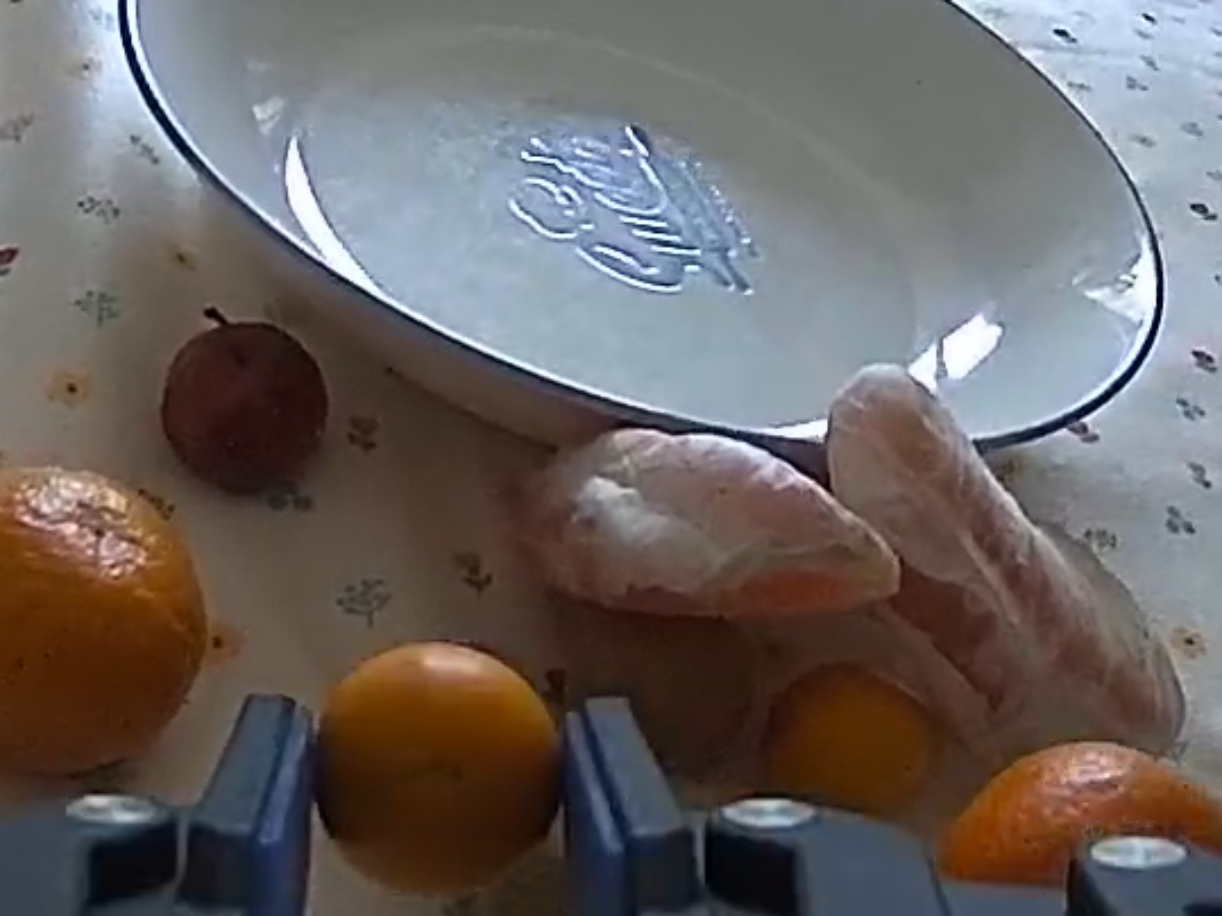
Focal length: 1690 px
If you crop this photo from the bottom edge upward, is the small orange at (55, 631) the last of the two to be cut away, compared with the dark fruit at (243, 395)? No.
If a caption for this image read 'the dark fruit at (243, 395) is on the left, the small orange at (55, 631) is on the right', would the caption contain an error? Yes.
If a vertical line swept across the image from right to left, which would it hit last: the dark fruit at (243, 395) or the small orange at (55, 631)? The small orange.
